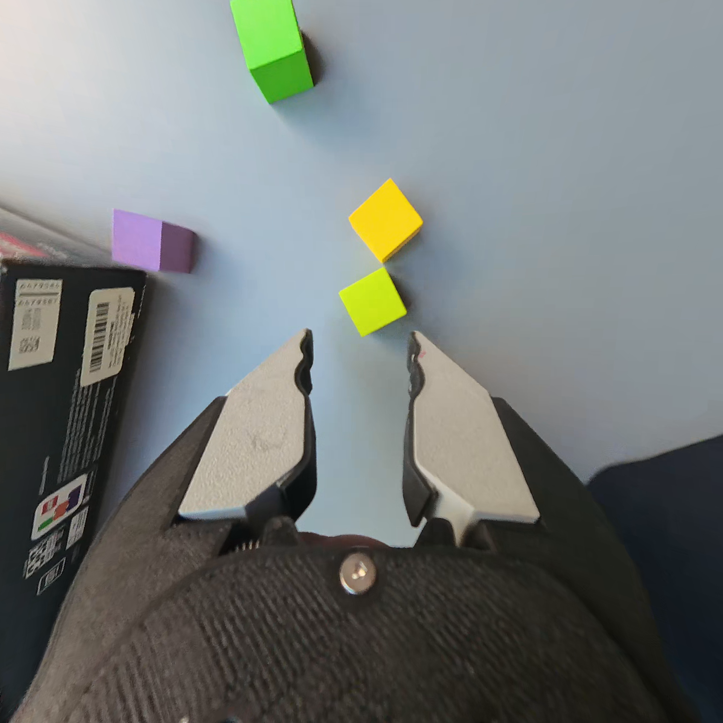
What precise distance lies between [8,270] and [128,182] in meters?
0.09

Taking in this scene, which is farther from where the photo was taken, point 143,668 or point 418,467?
point 418,467

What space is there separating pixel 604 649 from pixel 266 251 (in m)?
0.19

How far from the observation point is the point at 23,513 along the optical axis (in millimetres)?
159

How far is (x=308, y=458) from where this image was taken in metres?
0.07

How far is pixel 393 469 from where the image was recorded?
0.651 feet

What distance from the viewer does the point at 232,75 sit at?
0.15m

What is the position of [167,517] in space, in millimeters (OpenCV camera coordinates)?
(-39, 32, 62)

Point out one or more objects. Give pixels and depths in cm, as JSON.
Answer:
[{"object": "yellow cube", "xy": [385, 219], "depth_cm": 14.0}, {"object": "dark blue cloth", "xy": [665, 528], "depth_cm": 16.3}, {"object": "pale blue table", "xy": [548, 196], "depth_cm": 15.5}, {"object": "green block", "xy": [273, 51], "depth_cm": 12.8}, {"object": "lime-green cube", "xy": [371, 301], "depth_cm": 14.9}, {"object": "purple block", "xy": [150, 240], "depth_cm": 15.1}]

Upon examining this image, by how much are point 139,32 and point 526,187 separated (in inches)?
8.21

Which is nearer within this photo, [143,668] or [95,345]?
[143,668]

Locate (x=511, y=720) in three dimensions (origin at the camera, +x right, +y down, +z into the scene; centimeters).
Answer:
(1.8, 4.4, 3.7)

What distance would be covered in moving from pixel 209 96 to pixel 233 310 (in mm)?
108

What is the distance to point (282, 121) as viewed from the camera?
156 mm

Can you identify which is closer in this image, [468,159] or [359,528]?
[468,159]

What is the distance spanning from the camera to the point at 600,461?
18.6cm

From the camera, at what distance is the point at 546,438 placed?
0.18 meters

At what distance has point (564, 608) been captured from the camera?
0.154 ft
